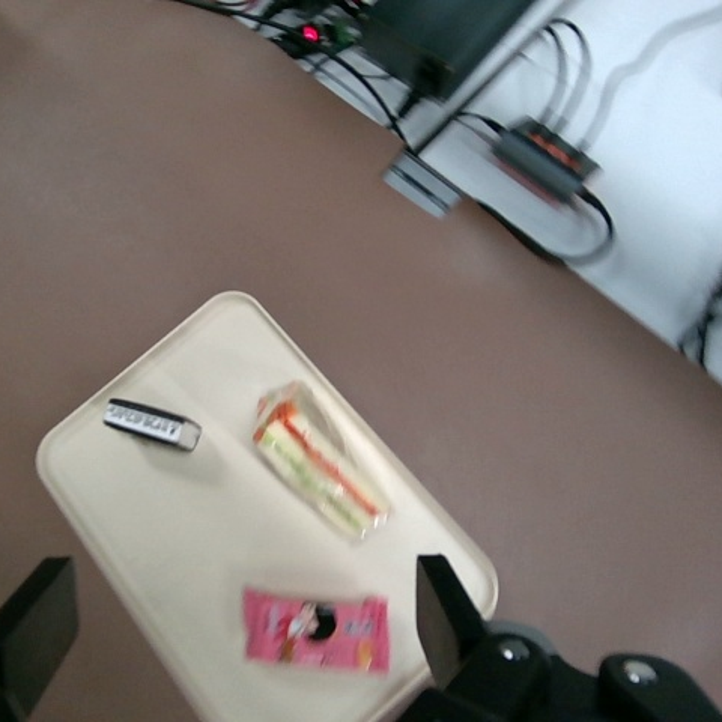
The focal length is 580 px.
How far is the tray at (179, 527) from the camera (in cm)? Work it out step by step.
Physical size ≈ 27.2 cm
Edges: (145, 634), (379, 440)
Apparent size = √((379 - 145)² + (634 - 440)²) = 304 px
Depth = focal length × physical size / apparent size = 580 × 27.2 / 304 = 51.9 cm
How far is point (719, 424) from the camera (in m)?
0.506
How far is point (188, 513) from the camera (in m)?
0.536
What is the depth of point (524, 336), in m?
0.543
